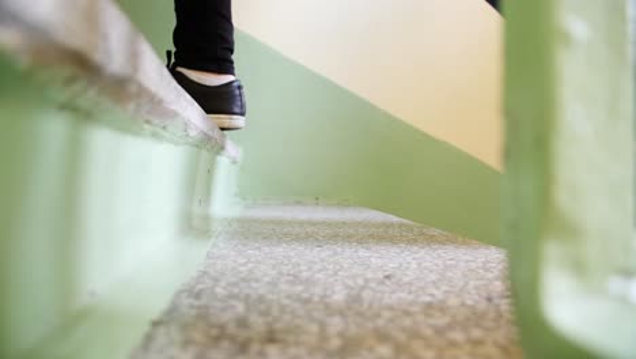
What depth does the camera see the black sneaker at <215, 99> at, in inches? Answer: 54.6
